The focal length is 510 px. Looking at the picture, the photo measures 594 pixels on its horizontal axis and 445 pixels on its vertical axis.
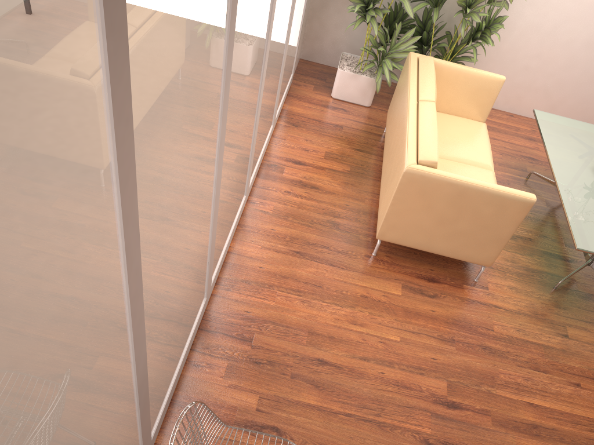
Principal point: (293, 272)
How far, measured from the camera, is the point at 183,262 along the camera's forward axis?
217 cm

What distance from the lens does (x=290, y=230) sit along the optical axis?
3.80 m

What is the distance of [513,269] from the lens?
156 inches

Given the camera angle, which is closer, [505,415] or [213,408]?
[213,408]

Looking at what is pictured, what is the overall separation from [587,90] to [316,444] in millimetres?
4954

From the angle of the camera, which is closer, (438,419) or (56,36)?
(56,36)

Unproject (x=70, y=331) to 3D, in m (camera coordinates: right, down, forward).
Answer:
(-0.50, 0.13, 1.15)

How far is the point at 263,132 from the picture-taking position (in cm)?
391

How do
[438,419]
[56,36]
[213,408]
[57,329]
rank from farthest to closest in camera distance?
[438,419] > [213,408] > [57,329] > [56,36]

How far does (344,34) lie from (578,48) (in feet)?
7.78

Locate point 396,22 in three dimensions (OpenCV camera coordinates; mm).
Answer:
(986, -2381, 4885)

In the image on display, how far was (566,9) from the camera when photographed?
4.94m

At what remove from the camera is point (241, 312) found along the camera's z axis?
3.22 metres

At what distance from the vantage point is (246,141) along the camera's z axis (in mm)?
3161

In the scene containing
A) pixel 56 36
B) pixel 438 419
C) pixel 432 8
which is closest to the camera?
pixel 56 36

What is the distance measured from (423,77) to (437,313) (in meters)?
1.91

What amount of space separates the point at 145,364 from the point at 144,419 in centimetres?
37

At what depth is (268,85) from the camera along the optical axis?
3541mm

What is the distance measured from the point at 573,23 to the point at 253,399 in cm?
484

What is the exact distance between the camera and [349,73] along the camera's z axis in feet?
16.5

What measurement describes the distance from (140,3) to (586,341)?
3612mm

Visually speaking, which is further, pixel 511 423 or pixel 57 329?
pixel 511 423

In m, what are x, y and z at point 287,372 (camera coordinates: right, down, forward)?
(-0.03, 0.58, 2.99)
